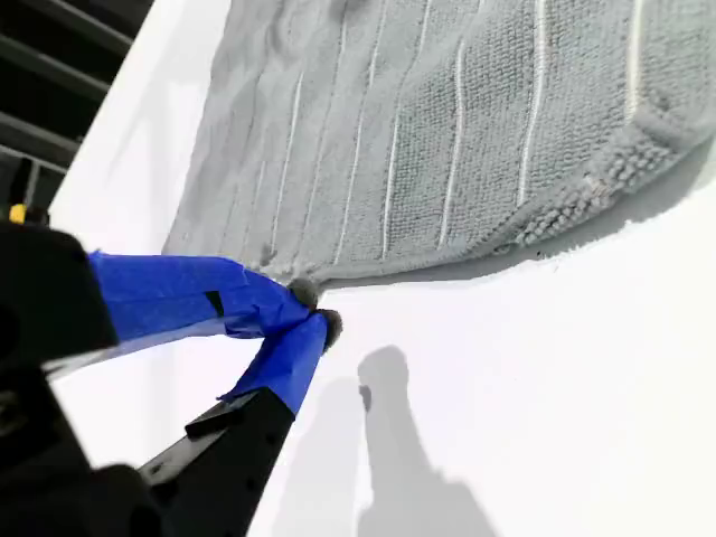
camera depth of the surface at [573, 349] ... 11.4 cm
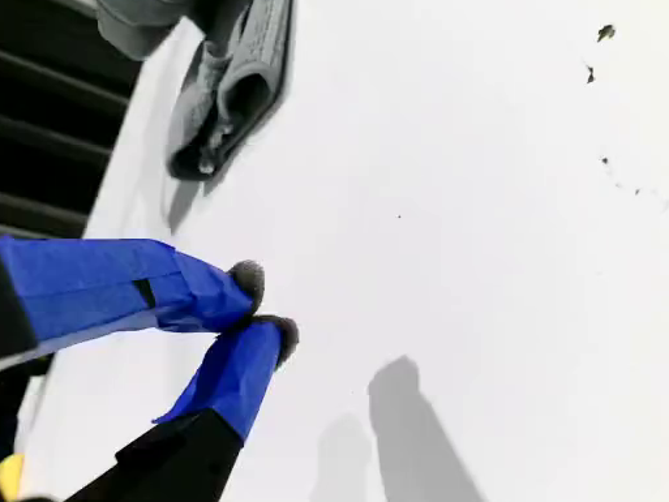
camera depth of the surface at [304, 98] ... 25.0 cm
